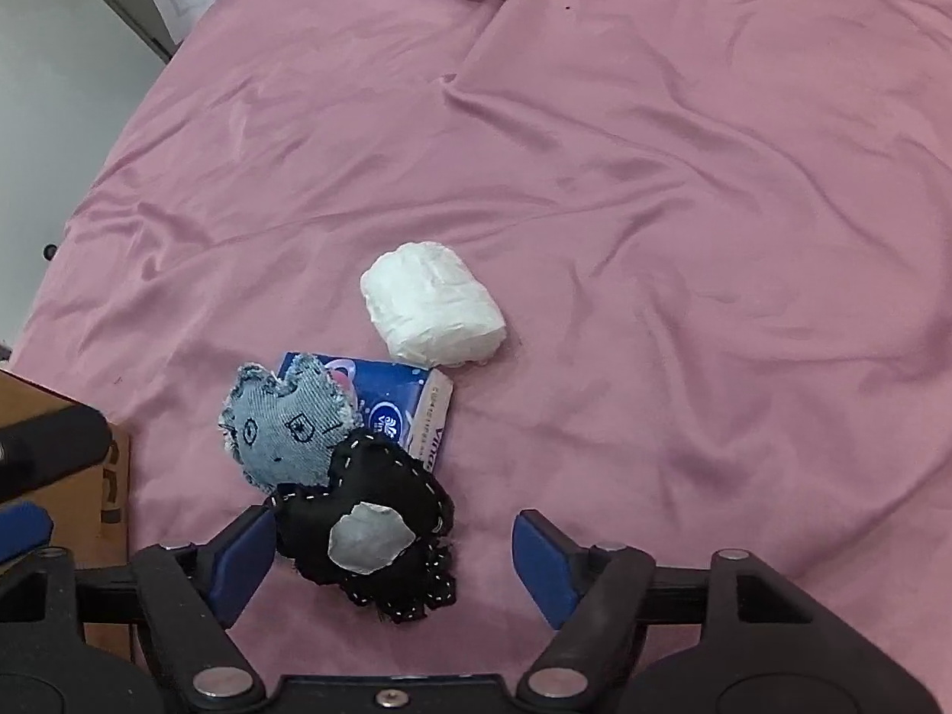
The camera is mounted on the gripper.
Input: With the black stitched plushie as the fixed target, is the blue tissue pack moved down or up in the image?
Output: down
Input: quick one: in the image, would the white wad go down or up to get to the black stitched plushie?
Output: down
Input: From this view, does the white wad appear narrower than 20 mm?
Output: nope
